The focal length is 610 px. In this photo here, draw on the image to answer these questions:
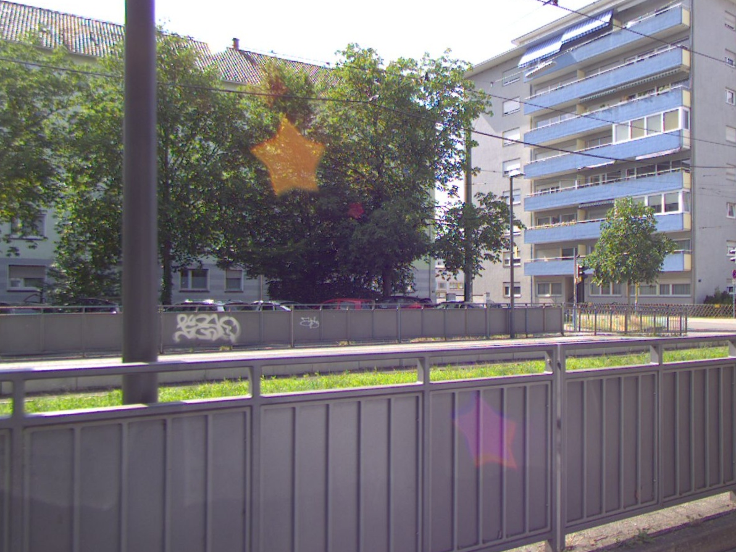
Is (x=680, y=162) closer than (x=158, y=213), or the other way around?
(x=158, y=213)

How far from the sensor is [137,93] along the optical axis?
6.98 feet

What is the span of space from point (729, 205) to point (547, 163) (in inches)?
554

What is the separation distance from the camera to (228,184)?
23595 millimetres

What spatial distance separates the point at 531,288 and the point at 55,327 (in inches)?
1788

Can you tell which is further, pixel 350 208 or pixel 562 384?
pixel 350 208

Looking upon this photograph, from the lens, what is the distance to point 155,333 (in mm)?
12993

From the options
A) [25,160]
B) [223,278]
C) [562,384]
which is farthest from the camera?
[223,278]

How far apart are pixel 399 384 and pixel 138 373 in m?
4.54

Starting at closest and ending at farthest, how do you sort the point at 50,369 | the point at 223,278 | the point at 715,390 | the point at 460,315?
1. the point at 715,390
2. the point at 50,369
3. the point at 460,315
4. the point at 223,278

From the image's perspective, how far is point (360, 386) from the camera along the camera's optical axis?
9.31m

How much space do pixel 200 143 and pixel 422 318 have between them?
12741 mm

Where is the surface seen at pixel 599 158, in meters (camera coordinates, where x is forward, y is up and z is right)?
(45.55, 8.65, 17.71)

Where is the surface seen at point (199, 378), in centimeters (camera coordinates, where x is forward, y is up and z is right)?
(1042, -165, -281)

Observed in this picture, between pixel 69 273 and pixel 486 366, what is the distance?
18642 millimetres

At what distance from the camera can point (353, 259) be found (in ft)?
89.3

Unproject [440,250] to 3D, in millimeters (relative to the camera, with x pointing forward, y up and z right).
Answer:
(25925, 1047, 3133)

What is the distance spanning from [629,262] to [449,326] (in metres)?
16.9

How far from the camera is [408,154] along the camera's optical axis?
26.1 metres

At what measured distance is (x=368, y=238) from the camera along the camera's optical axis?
85.2ft

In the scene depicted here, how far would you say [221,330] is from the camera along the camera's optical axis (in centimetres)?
1356

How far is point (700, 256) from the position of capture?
4103 cm

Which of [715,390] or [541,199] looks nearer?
[715,390]
